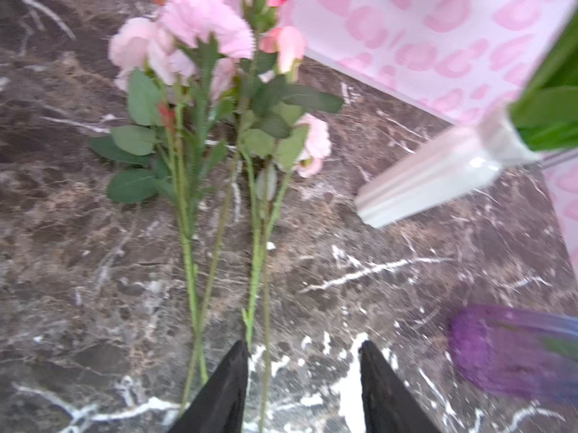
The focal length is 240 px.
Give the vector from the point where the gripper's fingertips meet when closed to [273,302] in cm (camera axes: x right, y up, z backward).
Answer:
(-2.1, -3.5, -16.0)

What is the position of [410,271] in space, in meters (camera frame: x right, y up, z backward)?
(0.175, -0.074, -0.337)

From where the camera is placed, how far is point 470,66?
41.9 centimetres

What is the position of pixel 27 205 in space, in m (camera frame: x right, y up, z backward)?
(-0.207, 0.009, -0.207)

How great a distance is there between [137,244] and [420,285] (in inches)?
13.75

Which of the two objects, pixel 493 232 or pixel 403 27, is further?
pixel 493 232

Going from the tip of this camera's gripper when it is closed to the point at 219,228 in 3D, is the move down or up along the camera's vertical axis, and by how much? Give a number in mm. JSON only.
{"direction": "up", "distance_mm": 38}

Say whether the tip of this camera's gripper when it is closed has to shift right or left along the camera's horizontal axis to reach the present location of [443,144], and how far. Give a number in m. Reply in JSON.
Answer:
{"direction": "right", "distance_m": 0.134}

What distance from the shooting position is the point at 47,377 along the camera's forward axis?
0.18 m

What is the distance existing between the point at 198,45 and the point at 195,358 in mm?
248

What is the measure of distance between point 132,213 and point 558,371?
445 millimetres

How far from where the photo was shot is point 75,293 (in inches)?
7.96

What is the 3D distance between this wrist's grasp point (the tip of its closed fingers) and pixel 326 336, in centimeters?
18.9

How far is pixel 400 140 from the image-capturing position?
0.41m

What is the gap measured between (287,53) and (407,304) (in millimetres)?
331

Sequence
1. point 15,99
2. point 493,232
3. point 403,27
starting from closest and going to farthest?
point 15,99, point 403,27, point 493,232

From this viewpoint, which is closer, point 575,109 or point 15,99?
point 575,109

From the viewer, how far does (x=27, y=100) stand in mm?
228

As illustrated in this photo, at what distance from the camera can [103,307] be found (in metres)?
0.21

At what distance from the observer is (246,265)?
0.26 metres

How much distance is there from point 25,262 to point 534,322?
48.9 centimetres

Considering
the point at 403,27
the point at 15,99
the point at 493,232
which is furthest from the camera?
the point at 493,232

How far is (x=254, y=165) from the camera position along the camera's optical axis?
286mm

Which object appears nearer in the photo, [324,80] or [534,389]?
[534,389]

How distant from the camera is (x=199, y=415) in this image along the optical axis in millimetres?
62

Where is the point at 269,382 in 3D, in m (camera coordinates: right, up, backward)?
(-0.018, -0.148, -0.233)

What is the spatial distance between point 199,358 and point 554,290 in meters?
0.68
